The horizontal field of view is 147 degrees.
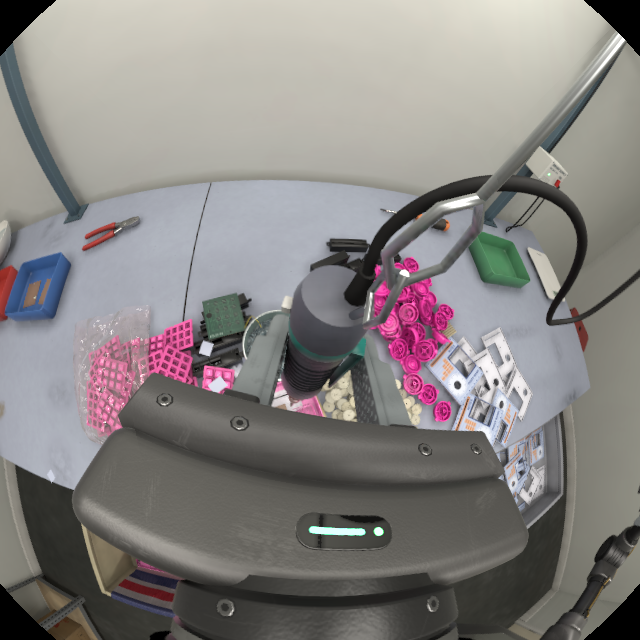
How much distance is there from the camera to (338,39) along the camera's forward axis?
25.9cm

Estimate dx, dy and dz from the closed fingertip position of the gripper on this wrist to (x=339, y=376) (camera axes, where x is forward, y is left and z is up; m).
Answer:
(0.001, -0.011, -0.024)

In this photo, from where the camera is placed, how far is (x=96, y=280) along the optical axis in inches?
15.04

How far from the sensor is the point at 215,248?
0.459 metres

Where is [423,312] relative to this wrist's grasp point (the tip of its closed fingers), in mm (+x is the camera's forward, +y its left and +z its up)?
(290, -194, 25)

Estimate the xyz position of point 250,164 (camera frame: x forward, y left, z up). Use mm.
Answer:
(541, 179, 401)

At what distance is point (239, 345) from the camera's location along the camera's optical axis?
0.394 meters

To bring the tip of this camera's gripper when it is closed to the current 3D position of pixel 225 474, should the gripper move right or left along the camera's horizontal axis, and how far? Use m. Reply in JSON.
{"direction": "left", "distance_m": 0.020}

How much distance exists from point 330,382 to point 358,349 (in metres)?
0.061

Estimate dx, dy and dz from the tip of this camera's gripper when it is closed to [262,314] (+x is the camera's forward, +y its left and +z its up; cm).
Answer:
(23.1, 9.0, 2.0)

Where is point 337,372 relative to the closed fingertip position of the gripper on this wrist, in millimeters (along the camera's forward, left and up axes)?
(9, -11, -23)

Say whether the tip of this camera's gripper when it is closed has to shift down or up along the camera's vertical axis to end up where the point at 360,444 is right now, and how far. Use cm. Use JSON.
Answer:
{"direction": "down", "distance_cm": 2.0}

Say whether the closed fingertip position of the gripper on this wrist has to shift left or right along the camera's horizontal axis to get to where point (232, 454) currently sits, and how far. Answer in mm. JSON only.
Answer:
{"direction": "left", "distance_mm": 20}

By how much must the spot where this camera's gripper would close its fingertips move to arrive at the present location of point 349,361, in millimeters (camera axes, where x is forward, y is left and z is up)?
(-12, -16, -12)

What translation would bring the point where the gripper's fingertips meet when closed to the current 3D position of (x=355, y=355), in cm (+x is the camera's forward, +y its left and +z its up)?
(-3.0, -1.7, -0.6)

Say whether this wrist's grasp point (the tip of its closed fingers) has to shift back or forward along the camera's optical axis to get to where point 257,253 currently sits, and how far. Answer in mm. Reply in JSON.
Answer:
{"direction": "forward", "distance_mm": 318}

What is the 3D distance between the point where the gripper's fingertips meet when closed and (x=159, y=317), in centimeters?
37.1

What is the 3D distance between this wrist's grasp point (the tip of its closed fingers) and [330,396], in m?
0.250
